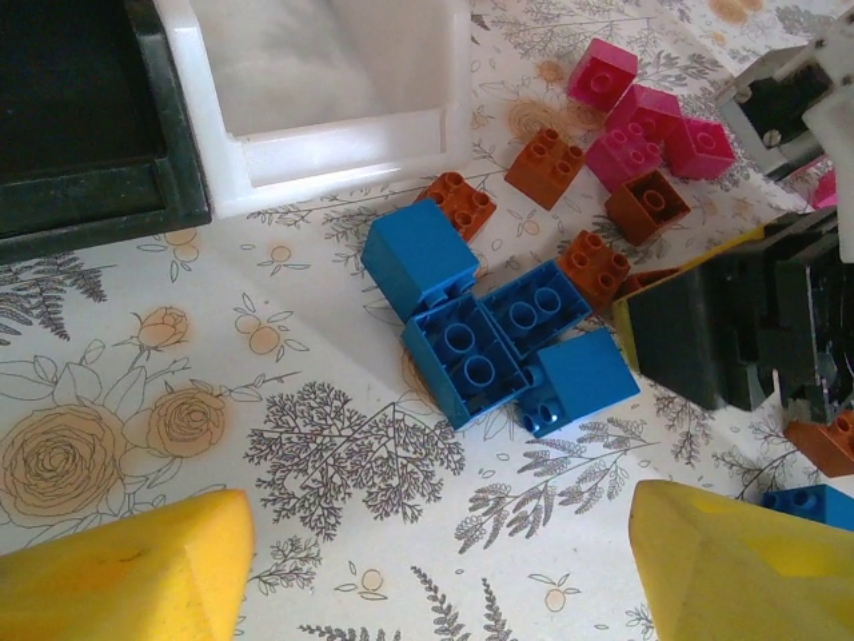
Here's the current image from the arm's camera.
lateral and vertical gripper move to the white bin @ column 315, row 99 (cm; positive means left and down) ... [+6, -6]
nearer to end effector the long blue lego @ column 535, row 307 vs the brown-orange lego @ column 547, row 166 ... long blue lego
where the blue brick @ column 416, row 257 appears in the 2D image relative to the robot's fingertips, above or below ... above
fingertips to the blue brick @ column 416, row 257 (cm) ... 14
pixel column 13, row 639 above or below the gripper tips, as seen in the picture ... below
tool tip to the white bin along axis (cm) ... 23
